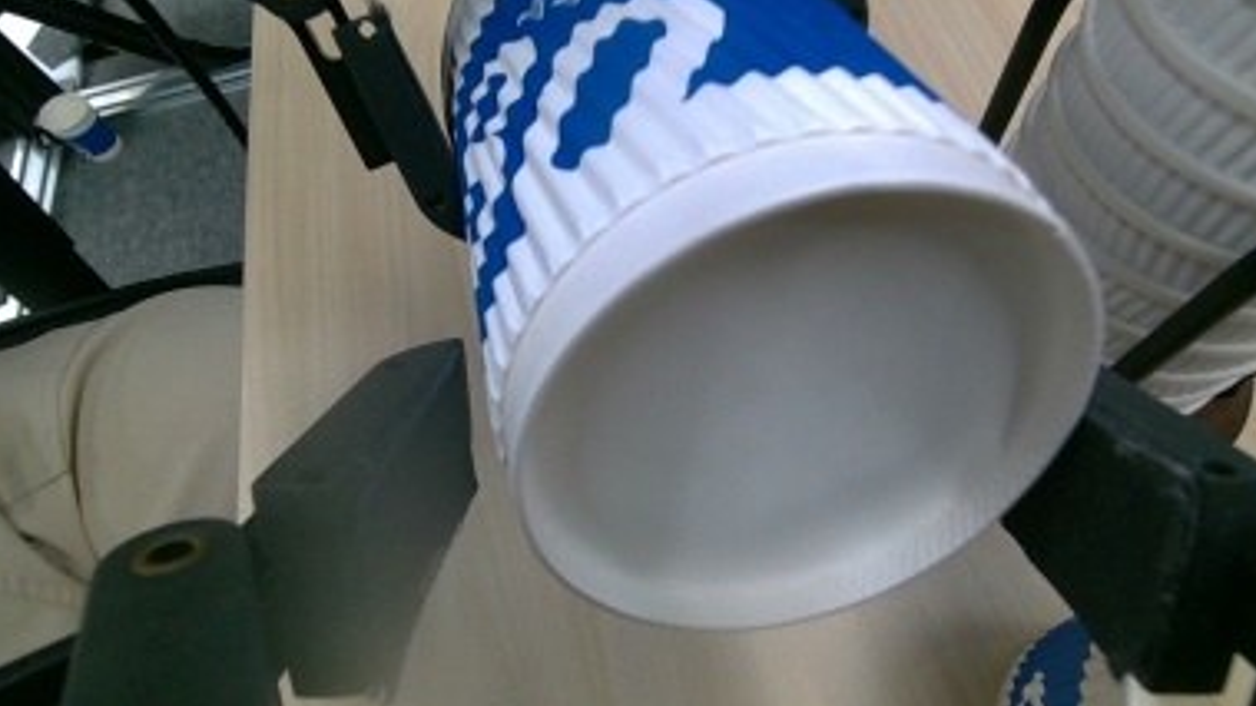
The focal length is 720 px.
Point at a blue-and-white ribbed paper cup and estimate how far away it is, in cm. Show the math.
Position in the image: (793, 313)
Edge pixels: (478, 302), (1064, 227)
Apparent span = √((1064 - 478)² + (302 - 227)²) = 591 px
Actual span ≈ 5.1 cm
Distance from the camera = focal length × actual span / apparent span = 720 × 5.1 / 591 = 6.2 cm
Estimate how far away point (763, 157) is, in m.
0.054
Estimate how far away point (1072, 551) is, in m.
0.081
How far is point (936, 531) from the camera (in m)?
0.080
